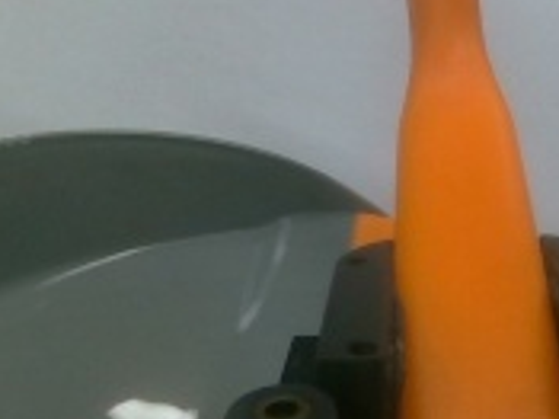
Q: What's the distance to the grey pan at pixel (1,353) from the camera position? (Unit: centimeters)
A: 18.1 centimeters
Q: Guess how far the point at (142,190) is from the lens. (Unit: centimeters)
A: 19.9 centimeters
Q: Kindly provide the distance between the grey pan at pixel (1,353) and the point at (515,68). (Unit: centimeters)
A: 19.0 centimeters
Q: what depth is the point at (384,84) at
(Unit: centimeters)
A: 25.0 centimeters
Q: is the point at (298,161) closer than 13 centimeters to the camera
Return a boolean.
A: false
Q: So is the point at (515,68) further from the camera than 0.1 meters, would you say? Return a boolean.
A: true
